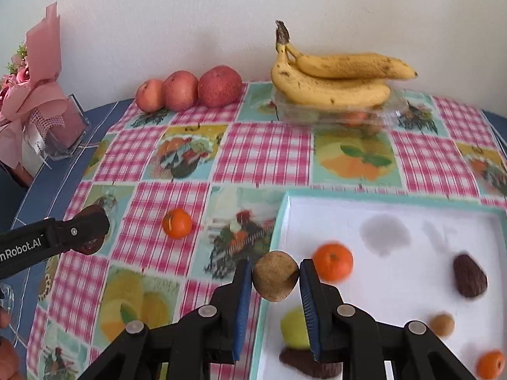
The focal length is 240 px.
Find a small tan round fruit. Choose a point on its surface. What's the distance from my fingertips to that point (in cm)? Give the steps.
Where the fingertips would meet: at (274, 270), depth ≈ 12.9 cm
Small tan round fruit: at (277, 271), depth ≈ 11.3 cm
Ahead = object depth - fingertip depth = 11.3 - 12.9 = -1.6 cm
Right of the fingertips ≈ 0.1 cm
Down from the fingertips ≈ -0.4 cm
Total distance = sqrt(ahead^2 + right^2 + down^2) = sqrt((-1.6)^2 + 0.1^2 + (-0.4)^2) = 1.7 cm
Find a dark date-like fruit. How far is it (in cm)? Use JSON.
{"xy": [471, 280], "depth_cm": 16.9}
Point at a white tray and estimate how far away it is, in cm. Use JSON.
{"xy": [400, 280], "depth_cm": 20.8}
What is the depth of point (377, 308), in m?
0.198
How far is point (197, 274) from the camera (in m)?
0.241
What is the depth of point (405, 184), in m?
0.260
